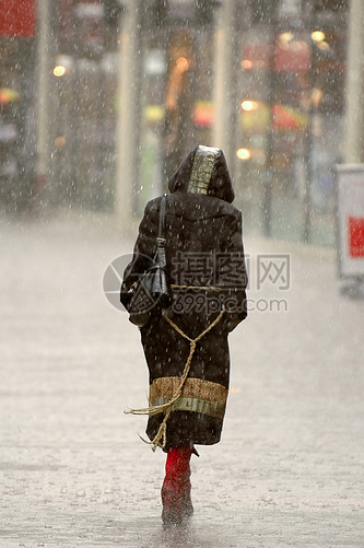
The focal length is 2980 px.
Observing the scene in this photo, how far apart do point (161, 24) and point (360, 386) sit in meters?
32.3

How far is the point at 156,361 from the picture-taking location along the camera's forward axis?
511 inches

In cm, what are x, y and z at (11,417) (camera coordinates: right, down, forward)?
(-101, 85, 1761)

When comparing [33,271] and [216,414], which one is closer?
[216,414]

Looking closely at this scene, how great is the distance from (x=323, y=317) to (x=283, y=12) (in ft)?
54.1

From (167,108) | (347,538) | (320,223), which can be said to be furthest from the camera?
(167,108)

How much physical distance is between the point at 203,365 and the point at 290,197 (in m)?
31.7

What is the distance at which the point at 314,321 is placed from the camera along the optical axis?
2774 cm

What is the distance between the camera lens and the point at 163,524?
12739mm

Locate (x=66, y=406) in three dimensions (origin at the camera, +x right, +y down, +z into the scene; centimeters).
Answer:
(-72, 82, 1841)

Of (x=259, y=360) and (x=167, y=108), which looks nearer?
(x=259, y=360)

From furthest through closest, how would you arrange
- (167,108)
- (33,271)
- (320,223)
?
(167,108), (320,223), (33,271)

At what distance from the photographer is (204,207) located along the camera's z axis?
42.0 feet

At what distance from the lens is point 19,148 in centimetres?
6221

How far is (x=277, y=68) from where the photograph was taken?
147 ft

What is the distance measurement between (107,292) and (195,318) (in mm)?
19320

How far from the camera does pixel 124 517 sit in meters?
13.0

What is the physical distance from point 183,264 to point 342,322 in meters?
14.9

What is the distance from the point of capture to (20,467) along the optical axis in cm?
1493

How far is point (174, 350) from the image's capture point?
1287 cm

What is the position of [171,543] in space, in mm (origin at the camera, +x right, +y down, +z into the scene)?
(-44, 1094, 12122)

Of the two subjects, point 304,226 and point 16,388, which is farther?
point 304,226

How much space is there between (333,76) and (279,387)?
2251cm
